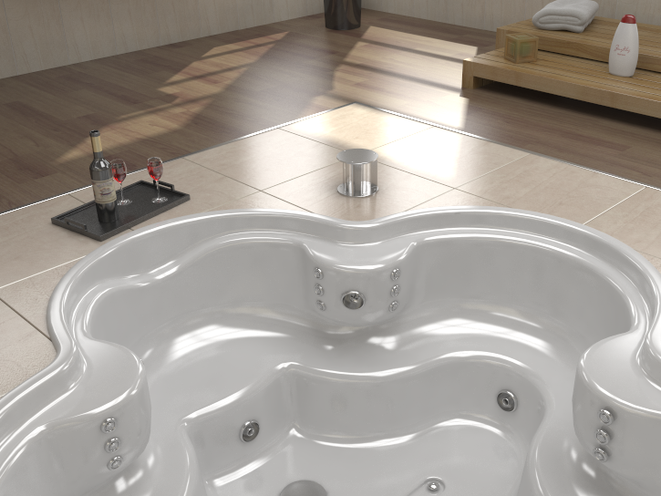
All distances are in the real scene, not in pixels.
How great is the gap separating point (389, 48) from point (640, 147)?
77.7 inches

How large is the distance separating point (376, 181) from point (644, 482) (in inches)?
55.9

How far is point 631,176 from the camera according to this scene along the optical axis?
3.00 meters

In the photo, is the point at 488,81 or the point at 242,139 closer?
the point at 242,139

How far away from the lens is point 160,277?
267 centimetres

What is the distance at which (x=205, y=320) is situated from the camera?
281cm

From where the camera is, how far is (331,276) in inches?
101

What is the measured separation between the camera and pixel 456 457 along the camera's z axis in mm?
2601

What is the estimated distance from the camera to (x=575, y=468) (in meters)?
2.18

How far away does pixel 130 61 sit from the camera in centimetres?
468

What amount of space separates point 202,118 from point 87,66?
4.14ft

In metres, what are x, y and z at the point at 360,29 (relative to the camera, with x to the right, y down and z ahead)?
(0.20, -1.43, 5.32)

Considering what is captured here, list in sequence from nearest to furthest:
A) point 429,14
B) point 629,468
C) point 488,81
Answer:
point 629,468 → point 488,81 → point 429,14

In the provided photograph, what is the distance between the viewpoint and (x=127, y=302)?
2.57m

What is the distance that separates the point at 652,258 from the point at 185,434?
1497mm

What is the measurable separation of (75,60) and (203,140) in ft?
5.34

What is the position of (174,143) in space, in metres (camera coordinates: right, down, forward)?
(-0.66, -0.44, 3.43)

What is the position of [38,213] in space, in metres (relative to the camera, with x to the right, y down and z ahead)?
(-1.01, -0.12, 2.83)

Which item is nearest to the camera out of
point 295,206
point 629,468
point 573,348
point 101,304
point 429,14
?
point 629,468

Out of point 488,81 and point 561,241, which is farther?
point 488,81

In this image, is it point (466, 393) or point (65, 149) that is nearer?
point (466, 393)

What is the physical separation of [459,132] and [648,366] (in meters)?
1.70

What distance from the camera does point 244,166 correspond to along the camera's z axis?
3.18 m
